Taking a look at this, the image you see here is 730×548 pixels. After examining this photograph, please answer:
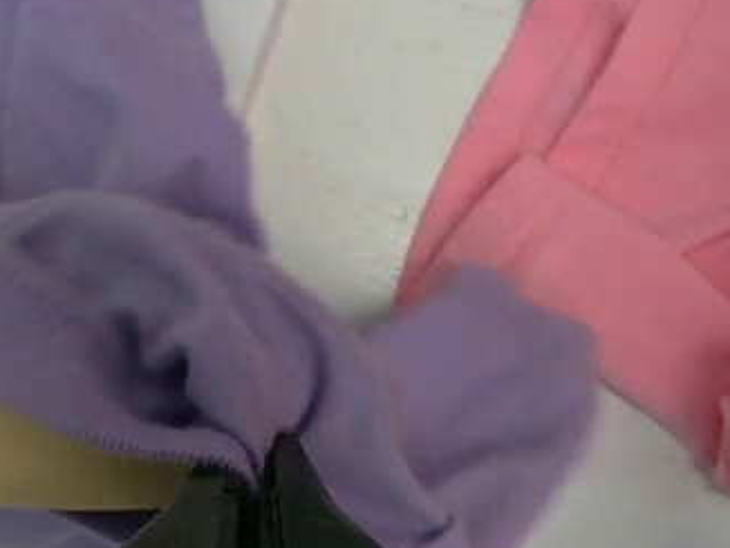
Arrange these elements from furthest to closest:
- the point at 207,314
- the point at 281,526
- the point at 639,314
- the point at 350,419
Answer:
the point at 639,314 → the point at 350,419 → the point at 207,314 → the point at 281,526

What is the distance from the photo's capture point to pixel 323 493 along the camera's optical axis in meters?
0.111

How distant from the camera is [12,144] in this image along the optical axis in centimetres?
28.5

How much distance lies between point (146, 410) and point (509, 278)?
0.206 m

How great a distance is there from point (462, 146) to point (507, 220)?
36mm

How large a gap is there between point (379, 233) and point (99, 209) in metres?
0.201

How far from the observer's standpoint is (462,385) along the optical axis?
286mm

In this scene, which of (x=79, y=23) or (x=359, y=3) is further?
(x=359, y=3)

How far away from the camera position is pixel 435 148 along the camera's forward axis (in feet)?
1.147

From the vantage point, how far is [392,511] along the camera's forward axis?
0.177m

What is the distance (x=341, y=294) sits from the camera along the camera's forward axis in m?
0.347

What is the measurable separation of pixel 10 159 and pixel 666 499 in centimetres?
27.3

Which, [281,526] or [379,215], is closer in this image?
[281,526]

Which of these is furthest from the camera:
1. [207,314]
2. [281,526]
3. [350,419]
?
[350,419]

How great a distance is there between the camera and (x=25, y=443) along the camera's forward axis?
13.4 cm

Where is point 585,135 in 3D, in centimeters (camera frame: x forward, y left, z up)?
(34.4, -8.1, 5.2)

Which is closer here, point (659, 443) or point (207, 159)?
point (207, 159)

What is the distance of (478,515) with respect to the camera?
272 mm

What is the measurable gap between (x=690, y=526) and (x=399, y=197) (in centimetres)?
16.8

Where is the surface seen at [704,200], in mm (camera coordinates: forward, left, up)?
(345, -125, 27)

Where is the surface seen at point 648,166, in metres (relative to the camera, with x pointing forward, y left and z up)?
(0.347, -0.105, 0.040)

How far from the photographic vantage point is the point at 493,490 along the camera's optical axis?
27.6cm

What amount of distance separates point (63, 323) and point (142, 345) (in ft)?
0.044
